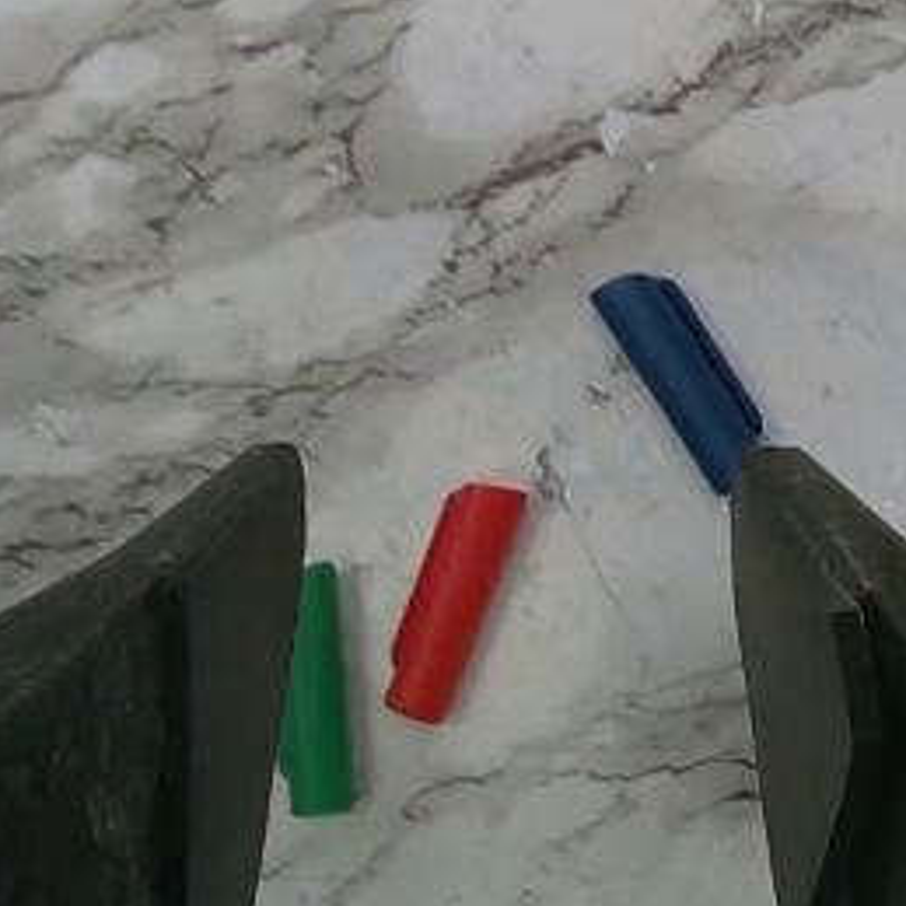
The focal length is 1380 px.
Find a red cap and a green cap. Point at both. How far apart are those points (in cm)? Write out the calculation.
Red cap: pixel (477, 526), depth ~ 23.6 cm
Green cap: pixel (313, 736), depth ~ 23.3 cm
Difference in the image plane ~ 4.5 cm
Depth difference = 23.6 - 23.3 = 0.3 cm
Distance = sqrt(difference in the image plane**2 + depth difference**2) = sqrt(4.5**2 + 0.3**2) = 4.5 cm
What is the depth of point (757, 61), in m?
0.26
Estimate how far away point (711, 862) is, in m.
0.22
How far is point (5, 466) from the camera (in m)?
0.27
